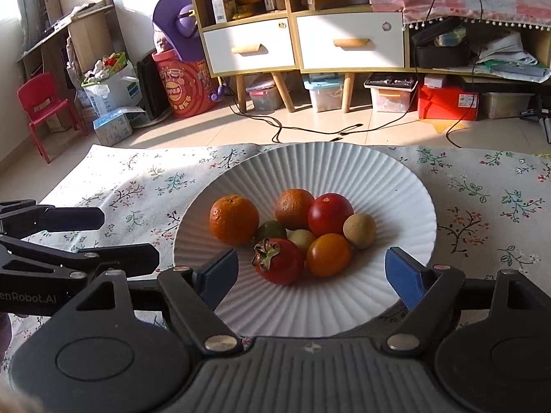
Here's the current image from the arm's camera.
Quick one: is the brown round fruit @ (358, 230) under 4 centimeters wide?
yes

What depth would a depth sensor at the camera report for the small yellow-orange fruit @ (329, 255)? I need it in cm. No need to be exact.
22 centimeters

The white ribbed plate vs the brown round fruit @ (358, 230), which is nearer the lens?
the brown round fruit

